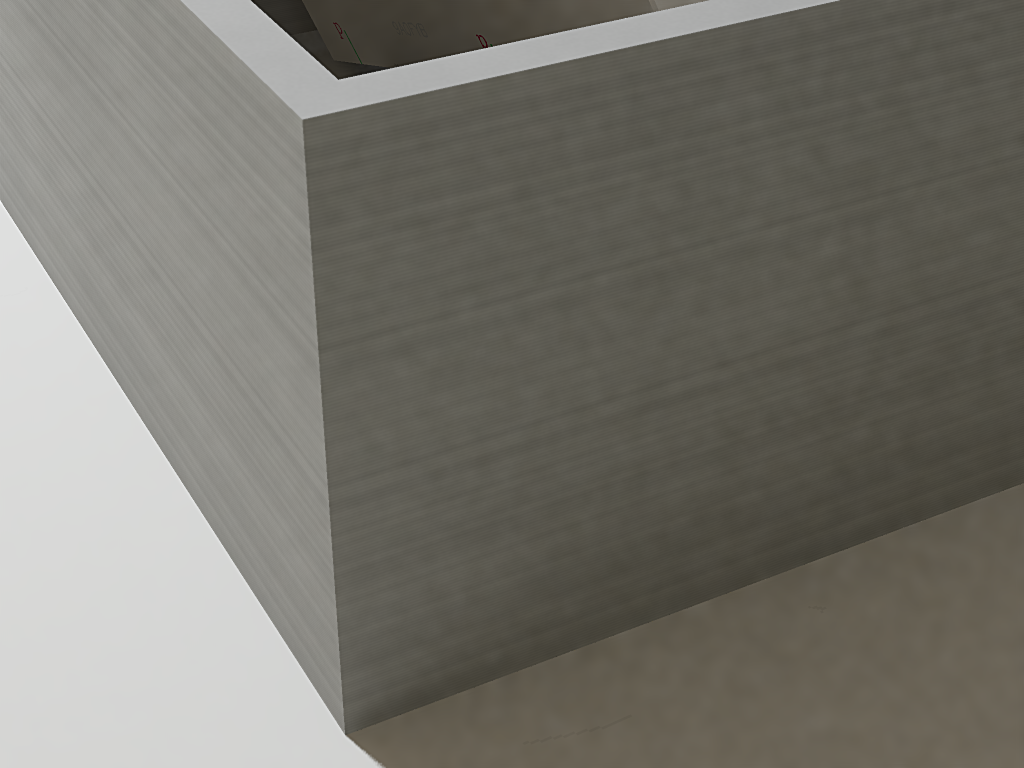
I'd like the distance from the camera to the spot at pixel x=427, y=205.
About 0.271 m.
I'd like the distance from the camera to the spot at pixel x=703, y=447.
About 0.328 m.
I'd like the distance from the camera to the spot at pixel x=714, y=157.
About 0.294 m.
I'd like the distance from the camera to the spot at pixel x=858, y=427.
About 0.347 m.
